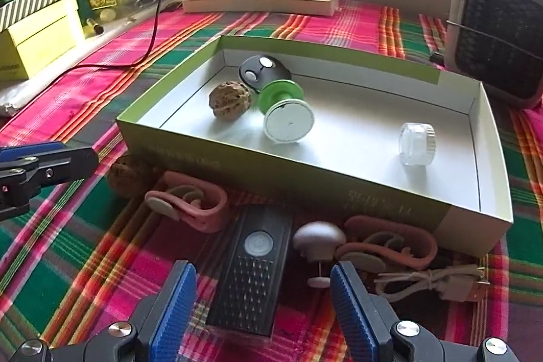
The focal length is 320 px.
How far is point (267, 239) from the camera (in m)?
0.140
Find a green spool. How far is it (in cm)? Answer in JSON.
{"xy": [283, 109], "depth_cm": 19.1}
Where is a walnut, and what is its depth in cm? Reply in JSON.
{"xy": [230, 99], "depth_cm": 21.5}
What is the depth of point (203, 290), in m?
0.148
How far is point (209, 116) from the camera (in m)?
0.239
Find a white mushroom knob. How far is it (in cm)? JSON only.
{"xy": [317, 242], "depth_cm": 13.8}
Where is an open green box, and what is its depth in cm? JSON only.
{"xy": [457, 212], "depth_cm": 12.7}
